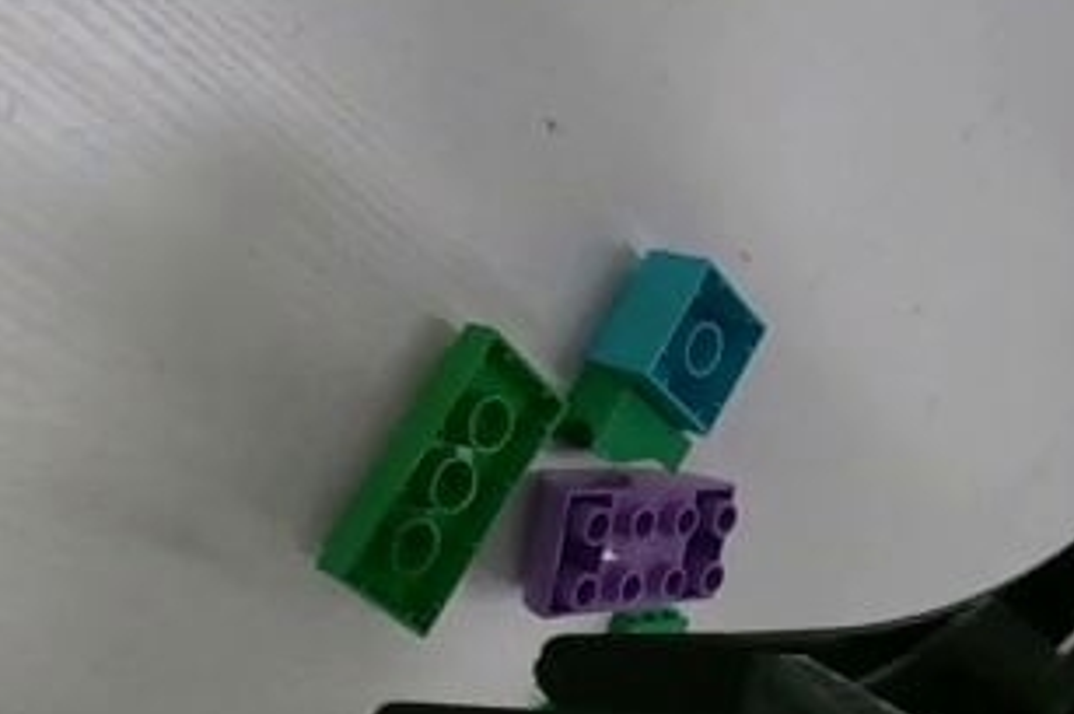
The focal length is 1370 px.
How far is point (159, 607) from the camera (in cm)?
27.6
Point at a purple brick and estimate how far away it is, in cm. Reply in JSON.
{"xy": [617, 540], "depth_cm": 33.0}
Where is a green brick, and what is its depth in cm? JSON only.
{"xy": [439, 488], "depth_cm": 30.6}
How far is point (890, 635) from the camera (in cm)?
26.3
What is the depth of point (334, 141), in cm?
27.0
